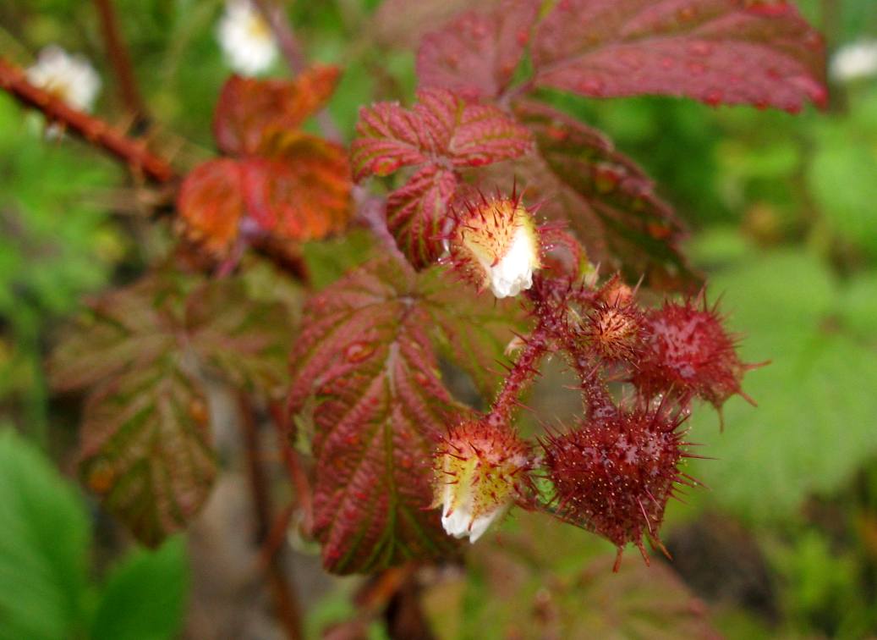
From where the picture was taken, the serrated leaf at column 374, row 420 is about 125 mm away.
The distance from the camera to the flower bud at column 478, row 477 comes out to 109 mm.
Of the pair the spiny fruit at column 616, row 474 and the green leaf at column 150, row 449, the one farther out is the green leaf.
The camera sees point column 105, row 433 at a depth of 150 mm.
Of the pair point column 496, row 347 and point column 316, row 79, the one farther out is point column 316, row 79.
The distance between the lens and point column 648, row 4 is 144 mm.
